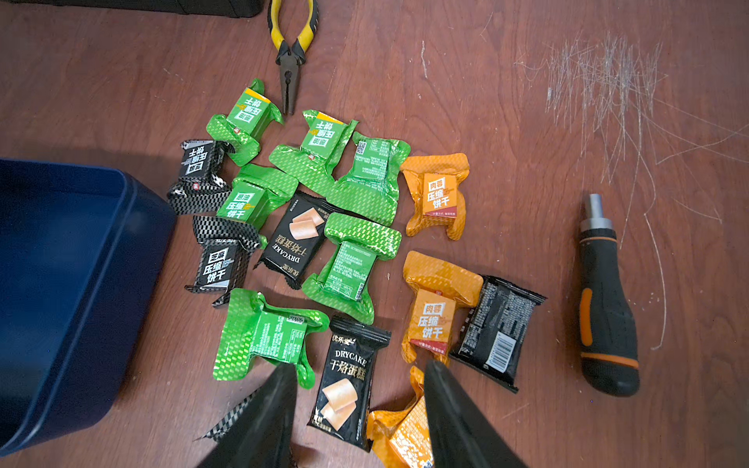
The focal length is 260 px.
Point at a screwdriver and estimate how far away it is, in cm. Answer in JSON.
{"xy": [607, 320], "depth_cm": 19.9}
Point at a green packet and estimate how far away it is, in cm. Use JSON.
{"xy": [266, 330], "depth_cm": 21.6}
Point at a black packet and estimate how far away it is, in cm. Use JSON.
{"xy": [492, 330], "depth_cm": 21.2}
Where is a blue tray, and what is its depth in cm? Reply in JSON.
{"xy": [87, 226], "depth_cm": 26.3}
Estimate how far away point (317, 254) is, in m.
0.250
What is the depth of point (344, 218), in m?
0.243
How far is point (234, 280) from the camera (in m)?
0.232
